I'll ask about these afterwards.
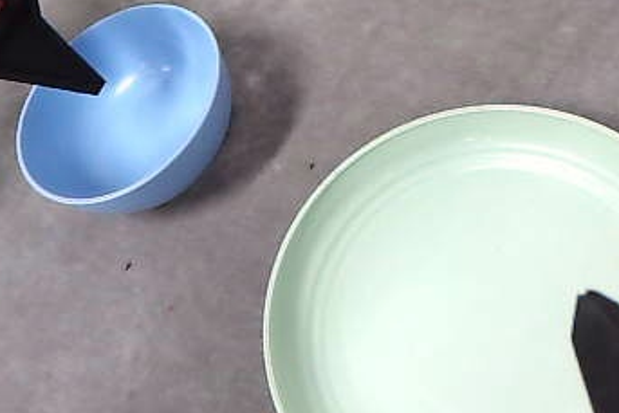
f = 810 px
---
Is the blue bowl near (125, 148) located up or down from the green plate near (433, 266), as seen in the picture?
up
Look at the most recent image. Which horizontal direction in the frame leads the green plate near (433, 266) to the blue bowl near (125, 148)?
left
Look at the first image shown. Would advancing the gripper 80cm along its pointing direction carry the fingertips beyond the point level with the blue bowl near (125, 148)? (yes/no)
yes
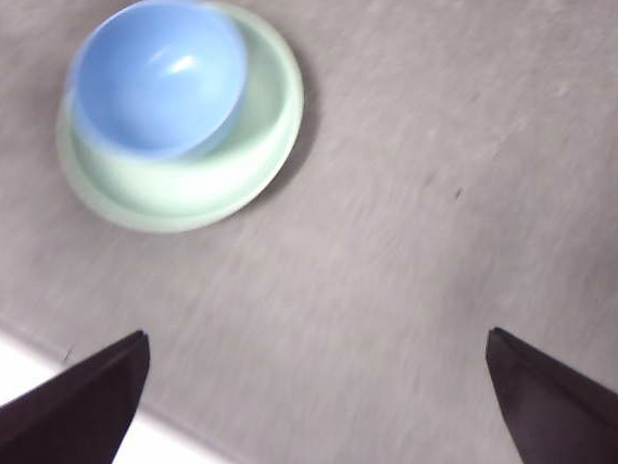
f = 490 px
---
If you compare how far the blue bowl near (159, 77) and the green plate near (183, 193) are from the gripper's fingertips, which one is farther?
the blue bowl
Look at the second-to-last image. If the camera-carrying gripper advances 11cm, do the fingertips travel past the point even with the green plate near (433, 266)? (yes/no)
no
